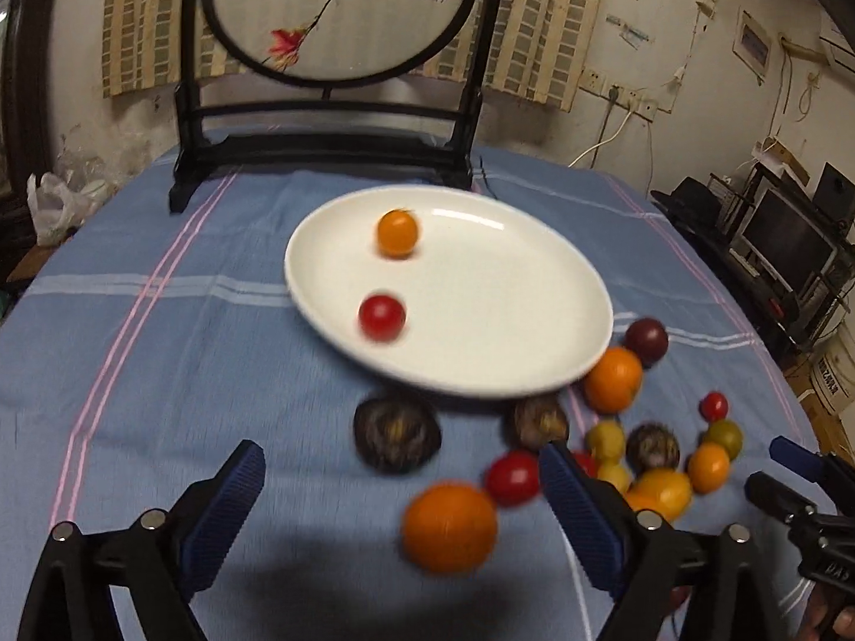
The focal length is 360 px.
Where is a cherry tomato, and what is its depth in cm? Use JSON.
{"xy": [381, 314], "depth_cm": 21.7}
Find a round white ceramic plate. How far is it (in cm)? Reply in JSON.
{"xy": [509, 314], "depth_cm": 27.2}
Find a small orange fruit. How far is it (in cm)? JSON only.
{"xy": [450, 524], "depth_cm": 13.5}
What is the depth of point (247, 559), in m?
0.137
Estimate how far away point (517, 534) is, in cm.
16.3
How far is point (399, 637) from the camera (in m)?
0.123
